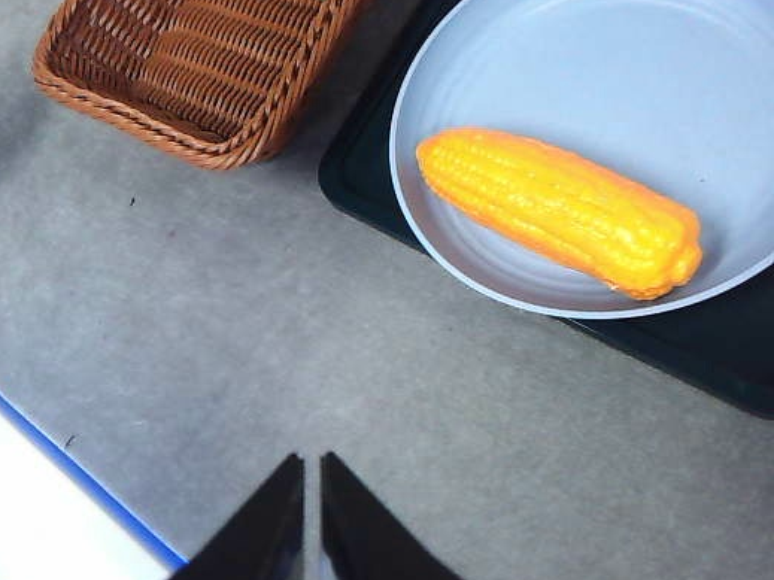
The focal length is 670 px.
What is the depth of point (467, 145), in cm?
32.0
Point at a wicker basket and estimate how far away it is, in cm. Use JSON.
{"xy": [202, 66], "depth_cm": 44.7}
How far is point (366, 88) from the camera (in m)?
0.402
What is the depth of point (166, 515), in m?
0.368
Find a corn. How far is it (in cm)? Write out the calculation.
Location: (576, 212)
Endpoints: (423, 142), (695, 268)
Apparent size = √((695 - 423)² + (268 - 142)²) = 300 px
True size ≈ 13.5 cm
Distance = focal length · true size / apparent size = 670 · 13.5 / 300 = 30.1 cm
